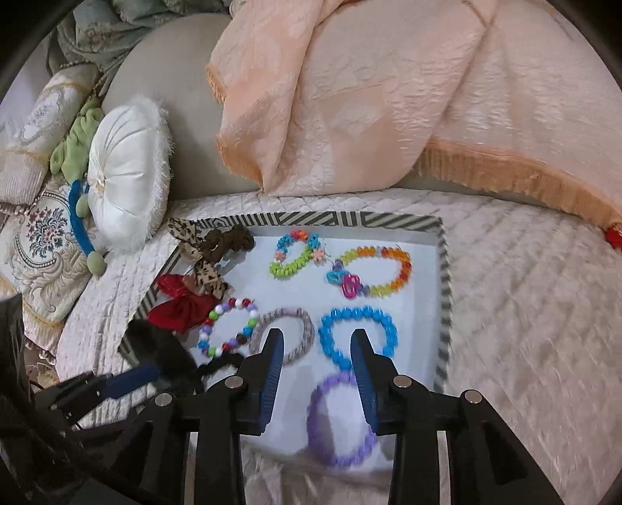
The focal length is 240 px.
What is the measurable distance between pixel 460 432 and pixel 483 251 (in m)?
0.21

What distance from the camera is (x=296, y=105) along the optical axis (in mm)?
267

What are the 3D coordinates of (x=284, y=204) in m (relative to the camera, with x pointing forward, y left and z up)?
(0.356, 0.044, 0.110)

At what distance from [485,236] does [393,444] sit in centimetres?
22.8

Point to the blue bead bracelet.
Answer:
(357,313)

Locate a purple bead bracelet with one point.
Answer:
(338,419)

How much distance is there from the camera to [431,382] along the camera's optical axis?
142 mm

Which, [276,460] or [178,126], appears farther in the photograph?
[178,126]

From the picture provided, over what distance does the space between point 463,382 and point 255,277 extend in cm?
23.1

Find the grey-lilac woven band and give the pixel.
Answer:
[285, 336]

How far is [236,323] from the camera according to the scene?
0.768 ft

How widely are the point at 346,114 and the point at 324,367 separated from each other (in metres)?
0.28

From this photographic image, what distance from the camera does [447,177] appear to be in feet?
0.81

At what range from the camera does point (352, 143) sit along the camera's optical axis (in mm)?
267

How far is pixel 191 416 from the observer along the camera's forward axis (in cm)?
6.3

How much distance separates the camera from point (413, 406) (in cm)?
6.4

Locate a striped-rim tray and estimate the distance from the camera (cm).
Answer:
(445, 272), 17.1 cm

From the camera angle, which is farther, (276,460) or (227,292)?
(227,292)

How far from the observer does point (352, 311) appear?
201 mm

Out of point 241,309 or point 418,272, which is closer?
point 418,272

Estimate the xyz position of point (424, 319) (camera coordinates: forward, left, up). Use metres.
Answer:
(0.183, -0.093, -0.037)
